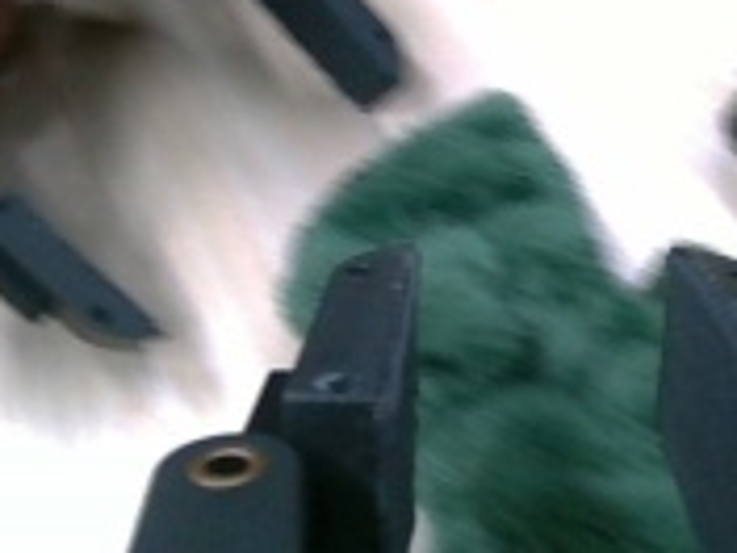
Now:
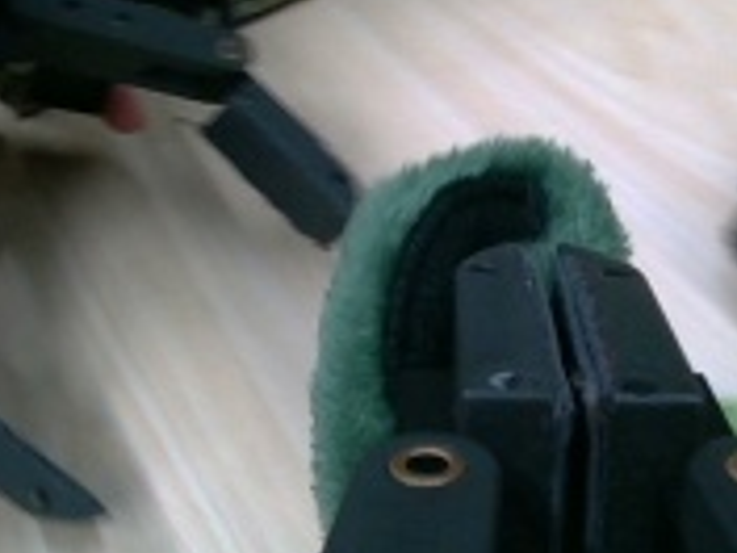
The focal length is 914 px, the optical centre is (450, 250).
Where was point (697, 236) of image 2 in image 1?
[695, 123]
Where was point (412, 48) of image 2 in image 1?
out of view
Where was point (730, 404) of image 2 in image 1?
hidden
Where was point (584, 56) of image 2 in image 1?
out of view
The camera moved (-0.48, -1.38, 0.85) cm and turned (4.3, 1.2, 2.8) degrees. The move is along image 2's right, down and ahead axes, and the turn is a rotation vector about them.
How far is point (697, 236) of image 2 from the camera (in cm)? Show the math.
Same point in image 1: (695, 123)
Lens distortion: small
Without the rotation = (695, 123) rotated by (-4.3, -1.2, -2.8) degrees = (668, 182)
Disparity in y = 182 − 236 = -54 px
Pixels from centre = 182 − 250 = -68 px
Depth = (focal length × move down − pixels from centre × move ahead) / disparity = (914 × (-1.38) − (-68) × 0.85) / (-54) = (-1261.32 − (-57.8)) / (-54) = -1203.52 / (-54) = 22.3 cm
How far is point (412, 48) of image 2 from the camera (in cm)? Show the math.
Same point in image 1: out of view, so can't triangulate
Estimated depth ≈ 26.9 cm
